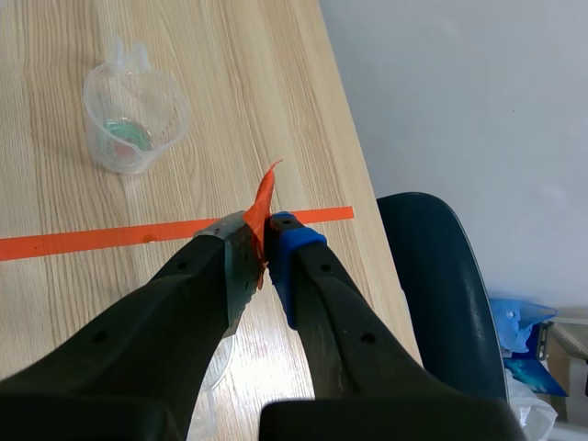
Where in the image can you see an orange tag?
[265,195]

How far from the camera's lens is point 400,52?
2.972ft

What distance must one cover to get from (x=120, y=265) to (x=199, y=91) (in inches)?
9.84

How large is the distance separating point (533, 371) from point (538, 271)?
59.7 cm

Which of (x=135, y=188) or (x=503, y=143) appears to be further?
(x=503, y=143)

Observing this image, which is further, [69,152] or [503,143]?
[503,143]

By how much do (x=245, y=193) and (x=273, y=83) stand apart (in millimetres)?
198

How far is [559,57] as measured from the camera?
80.9cm

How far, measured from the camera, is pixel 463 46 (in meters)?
0.848

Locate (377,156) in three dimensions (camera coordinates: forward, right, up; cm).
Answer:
(123.0, 26.7, 21.2)

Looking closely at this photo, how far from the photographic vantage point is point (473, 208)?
132.1 cm

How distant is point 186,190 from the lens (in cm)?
42.5

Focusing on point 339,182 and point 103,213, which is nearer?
point 103,213

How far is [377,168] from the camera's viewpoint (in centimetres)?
128.3

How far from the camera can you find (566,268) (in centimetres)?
150.2

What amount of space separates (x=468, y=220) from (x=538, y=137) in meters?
0.450

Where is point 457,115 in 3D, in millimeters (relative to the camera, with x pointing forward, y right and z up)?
(1011, 450, 292)

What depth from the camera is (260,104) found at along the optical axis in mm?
530
